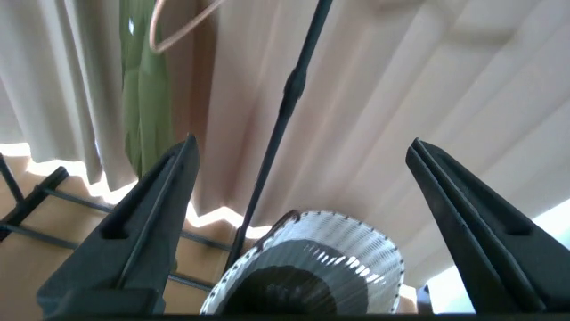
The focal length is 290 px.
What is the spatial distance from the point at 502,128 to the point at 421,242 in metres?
0.47

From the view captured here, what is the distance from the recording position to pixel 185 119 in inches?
35.74

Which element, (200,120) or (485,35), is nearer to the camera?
(485,35)

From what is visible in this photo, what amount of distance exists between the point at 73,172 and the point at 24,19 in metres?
0.58

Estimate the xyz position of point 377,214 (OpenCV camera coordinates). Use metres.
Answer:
(0.302, 0.173, 0.931)

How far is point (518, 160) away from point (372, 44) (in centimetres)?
44.6

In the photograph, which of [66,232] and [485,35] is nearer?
[485,35]

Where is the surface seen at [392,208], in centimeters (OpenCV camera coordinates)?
(34.1, 14.8, 90.5)

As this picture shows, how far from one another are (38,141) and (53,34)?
0.50 metres

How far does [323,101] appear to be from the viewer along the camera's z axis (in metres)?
0.76

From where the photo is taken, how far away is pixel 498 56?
0.57 m

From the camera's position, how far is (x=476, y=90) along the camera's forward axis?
61.6 centimetres

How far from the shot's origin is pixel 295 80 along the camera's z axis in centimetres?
48.8

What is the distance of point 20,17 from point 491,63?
3.588 ft

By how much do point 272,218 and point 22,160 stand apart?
0.97m

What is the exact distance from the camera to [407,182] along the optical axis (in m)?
0.82

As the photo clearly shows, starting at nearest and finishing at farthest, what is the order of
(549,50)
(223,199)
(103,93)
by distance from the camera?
1. (549,50)
2. (103,93)
3. (223,199)

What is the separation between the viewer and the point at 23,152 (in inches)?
42.10

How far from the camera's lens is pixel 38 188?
102.3cm

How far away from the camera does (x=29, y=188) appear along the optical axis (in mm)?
1013

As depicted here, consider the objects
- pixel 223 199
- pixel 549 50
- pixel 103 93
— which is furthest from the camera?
pixel 223 199

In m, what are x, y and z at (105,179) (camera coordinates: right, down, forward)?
(-0.691, 0.073, 1.112)

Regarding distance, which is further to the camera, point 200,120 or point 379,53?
point 200,120
